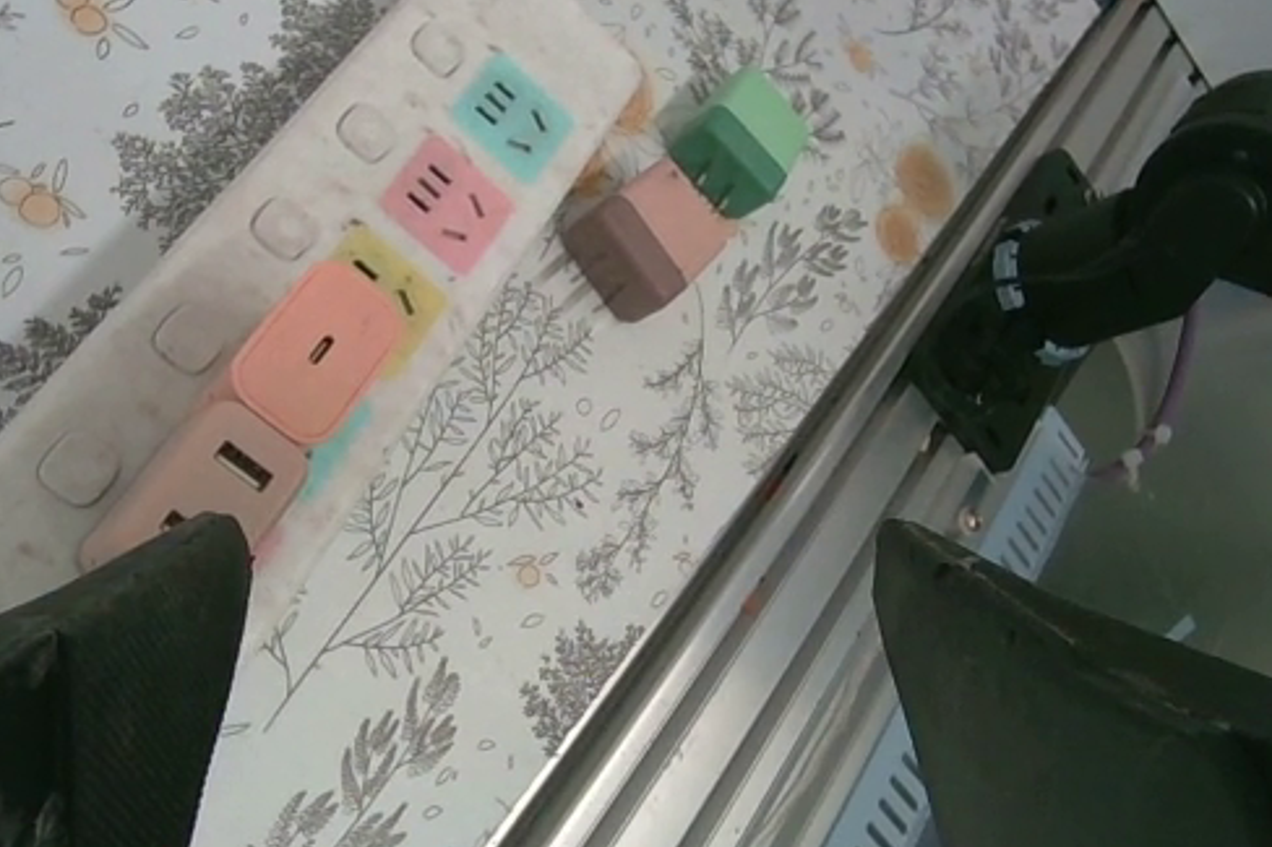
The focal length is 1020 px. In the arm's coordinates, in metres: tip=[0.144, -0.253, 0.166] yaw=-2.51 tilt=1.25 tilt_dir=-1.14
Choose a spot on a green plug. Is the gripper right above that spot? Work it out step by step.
Green plug: at (741, 147)
Going straight down, the gripper lands at: (263, 636)
Gap right in the picture ≈ 0.155 m
Gap up in the picture ≈ 0.189 m
Picture right, in the arm's axes = (cos(yaw), sin(yaw)) = (cos(-2.51), sin(-2.51)) = (-0.807, -0.590)
Picture up, in the arm's axes = (-sin(yaw), cos(yaw)) = (0.590, -0.807)
Move = gap right × picture right + gap up × picture up = 0.155 × (-0.807, -0.590) + 0.189 × (0.590, -0.807) = (-0.014, -0.244) m
Goal = tip + move = (0.144, -0.253) + (-0.014, -0.244) = (0.130, -0.497) m
Distance to move = √((-0.014)² + (-0.244)²) = 0.244 m
Lined up (within 0.02 m)? 0.244 ≥ 0.02, so no
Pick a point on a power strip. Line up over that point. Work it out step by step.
Power strip: at (486, 79)
Going straight down, the gripper lands at: (263, 636)
Gap right in the picture ≈ 0.043 m
Gap up in the picture ≈ 0.173 m
Picture right, in the arm's axes = (cos(yaw), sin(yaw)) = (cos(-2.51), sin(-2.51)) = (-0.807, -0.590)
Picture up, in the arm's axes = (-sin(yaw), cos(yaw)) = (0.590, -0.807)
Move = gap right × picture right + gap up × picture up = 0.043 × (-0.807, -0.590) + 0.173 × (0.590, -0.807) = (0.067, -0.165) m
Goal = tip + move = (0.144, -0.253) + (0.067, -0.165) = (0.211, -0.418) m
Distance to move = √(0.067² + (-0.165)²) = 0.178 m
Lined up already (within 0.02 m)? 0.178 ≥ 0.02, so no
